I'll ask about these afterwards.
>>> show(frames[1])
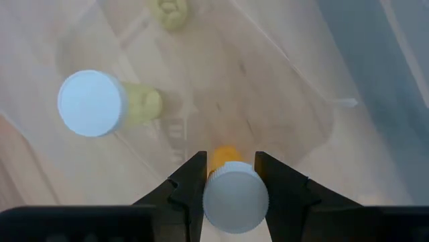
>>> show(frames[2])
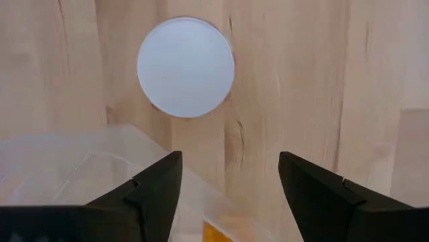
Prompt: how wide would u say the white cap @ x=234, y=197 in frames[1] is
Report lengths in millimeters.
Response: 25

